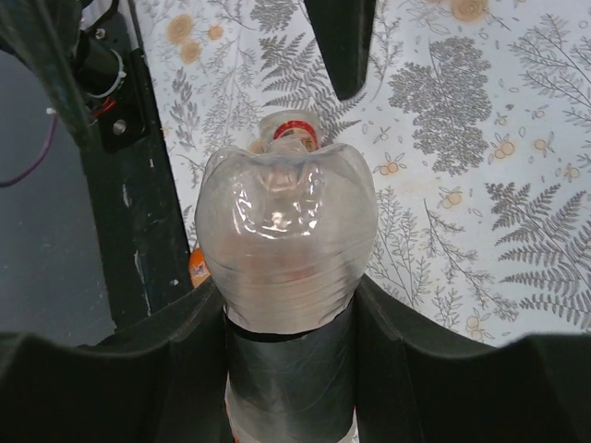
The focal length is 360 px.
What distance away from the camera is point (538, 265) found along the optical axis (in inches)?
11.30

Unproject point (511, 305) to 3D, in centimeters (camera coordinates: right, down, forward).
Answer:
(17.3, 6.5, 29.0)

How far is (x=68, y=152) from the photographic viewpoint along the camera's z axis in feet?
1.608

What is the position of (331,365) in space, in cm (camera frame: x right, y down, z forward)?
(1.0, 4.1, 10.6)

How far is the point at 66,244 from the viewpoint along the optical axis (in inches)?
18.47

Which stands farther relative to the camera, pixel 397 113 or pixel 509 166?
pixel 397 113

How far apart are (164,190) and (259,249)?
1.201 ft

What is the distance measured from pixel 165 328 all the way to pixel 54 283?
1.582 ft

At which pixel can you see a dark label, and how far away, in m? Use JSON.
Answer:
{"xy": [291, 369], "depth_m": 0.102}

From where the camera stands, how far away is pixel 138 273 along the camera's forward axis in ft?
1.377

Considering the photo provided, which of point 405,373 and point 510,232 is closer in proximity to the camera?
point 405,373

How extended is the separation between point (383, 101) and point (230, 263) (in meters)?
0.303

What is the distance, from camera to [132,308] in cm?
41.6

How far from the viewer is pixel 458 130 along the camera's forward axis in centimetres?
32.2

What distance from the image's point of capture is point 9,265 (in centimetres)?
50.2

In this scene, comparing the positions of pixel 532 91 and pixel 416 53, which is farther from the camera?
pixel 416 53

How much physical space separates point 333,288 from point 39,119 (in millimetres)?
597

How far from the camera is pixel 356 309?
0.113 m
